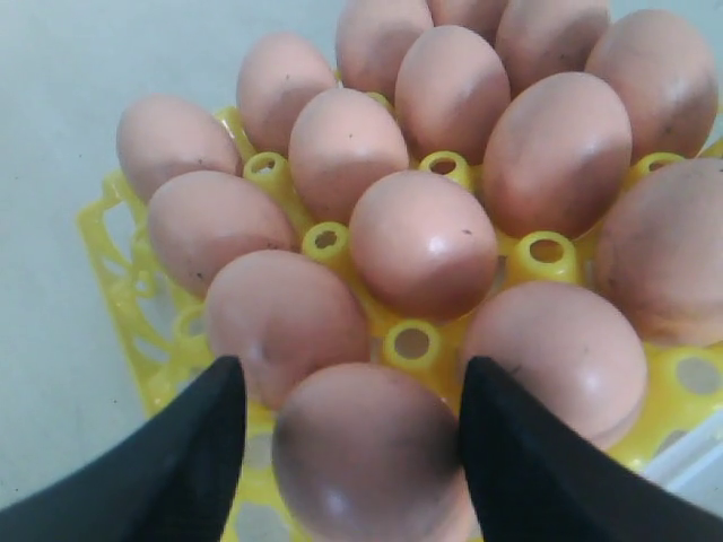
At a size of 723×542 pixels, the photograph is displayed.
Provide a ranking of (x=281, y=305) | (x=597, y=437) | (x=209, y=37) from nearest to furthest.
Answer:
(x=597, y=437) → (x=281, y=305) → (x=209, y=37)

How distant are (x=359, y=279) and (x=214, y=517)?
78 mm

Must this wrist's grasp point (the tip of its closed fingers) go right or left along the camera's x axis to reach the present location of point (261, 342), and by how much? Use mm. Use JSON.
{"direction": "left", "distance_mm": 23}

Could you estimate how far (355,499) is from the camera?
10.4cm

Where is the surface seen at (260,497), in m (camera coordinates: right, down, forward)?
(-0.024, 0.060, 0.135)

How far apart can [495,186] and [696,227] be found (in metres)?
0.06

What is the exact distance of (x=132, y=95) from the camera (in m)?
0.35

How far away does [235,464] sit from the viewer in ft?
0.35

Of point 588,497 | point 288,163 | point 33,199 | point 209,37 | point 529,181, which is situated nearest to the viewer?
point 588,497

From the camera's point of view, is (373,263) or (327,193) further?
(327,193)

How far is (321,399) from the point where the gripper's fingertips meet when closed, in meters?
0.009

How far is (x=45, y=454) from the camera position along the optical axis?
0.691 feet

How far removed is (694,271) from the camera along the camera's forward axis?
13.3 centimetres

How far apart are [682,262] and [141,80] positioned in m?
0.33

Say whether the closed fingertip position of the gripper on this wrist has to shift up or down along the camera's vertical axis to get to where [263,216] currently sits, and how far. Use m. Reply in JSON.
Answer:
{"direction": "up", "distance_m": 0.041}

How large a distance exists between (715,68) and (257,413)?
0.17m

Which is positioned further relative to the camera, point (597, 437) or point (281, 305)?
point (281, 305)

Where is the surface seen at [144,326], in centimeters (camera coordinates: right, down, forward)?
(-7.4, 2.8, 19.4)

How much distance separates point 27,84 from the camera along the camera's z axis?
0.39 meters

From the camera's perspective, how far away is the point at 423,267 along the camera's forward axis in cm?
14.5

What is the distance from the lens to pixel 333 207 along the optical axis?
0.599 ft

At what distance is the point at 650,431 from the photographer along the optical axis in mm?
129

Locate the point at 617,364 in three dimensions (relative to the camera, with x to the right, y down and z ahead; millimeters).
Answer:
(52, 24, 114)

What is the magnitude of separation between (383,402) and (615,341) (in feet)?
0.16

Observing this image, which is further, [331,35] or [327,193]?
[331,35]

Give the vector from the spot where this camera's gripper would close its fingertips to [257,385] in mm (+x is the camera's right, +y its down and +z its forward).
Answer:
(-24, 2, 16)

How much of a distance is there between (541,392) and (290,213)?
0.11 m
